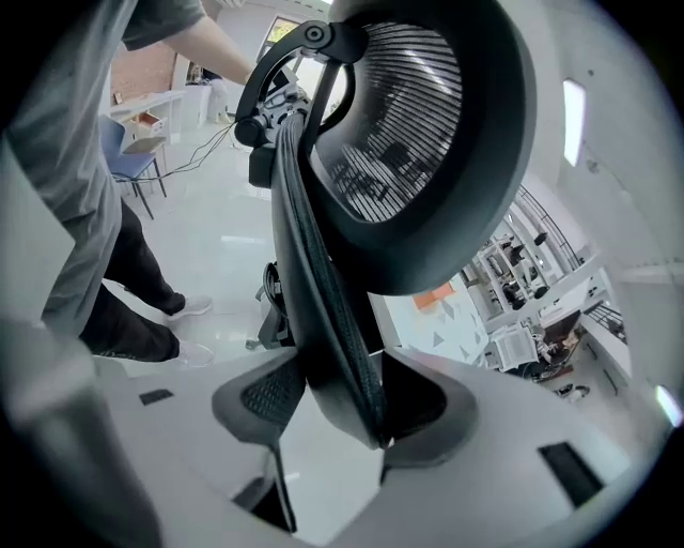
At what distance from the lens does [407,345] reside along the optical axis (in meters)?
0.390

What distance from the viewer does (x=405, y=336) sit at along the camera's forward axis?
0.402m

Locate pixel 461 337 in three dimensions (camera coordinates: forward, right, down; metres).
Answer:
(0.520, 0.466, 0.267)

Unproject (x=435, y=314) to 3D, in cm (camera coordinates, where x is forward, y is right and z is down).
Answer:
(51.0, 32.8, 15.7)

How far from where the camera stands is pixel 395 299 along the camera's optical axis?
0.461m

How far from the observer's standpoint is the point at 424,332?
441 millimetres

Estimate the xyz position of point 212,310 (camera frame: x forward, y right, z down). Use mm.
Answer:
(839, -818, 261)

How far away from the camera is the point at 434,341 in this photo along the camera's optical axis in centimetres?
43.8

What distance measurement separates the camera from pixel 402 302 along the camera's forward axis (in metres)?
0.464

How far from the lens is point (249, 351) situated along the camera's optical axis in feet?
2.763

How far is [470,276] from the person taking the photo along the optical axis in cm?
210.7

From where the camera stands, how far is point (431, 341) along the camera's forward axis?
0.432 meters
